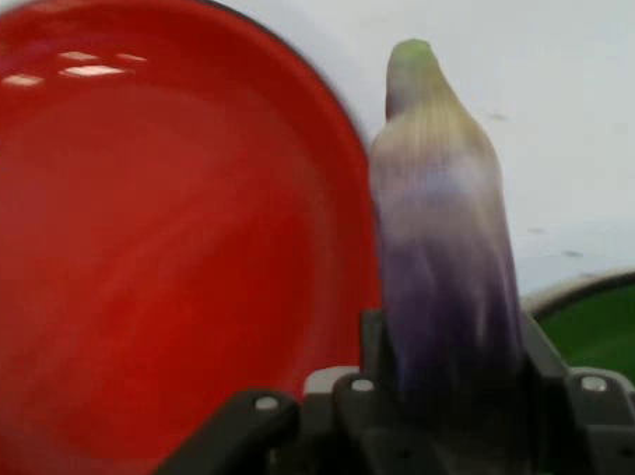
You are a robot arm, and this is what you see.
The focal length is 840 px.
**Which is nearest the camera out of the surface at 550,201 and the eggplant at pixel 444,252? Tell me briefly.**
Closer: the eggplant at pixel 444,252

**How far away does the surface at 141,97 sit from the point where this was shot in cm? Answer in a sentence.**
Its depth is about 39.8 cm.

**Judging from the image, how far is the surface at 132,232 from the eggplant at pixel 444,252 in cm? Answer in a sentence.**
I get 26.2 cm.

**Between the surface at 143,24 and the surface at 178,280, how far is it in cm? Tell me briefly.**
Around 12.1 cm.

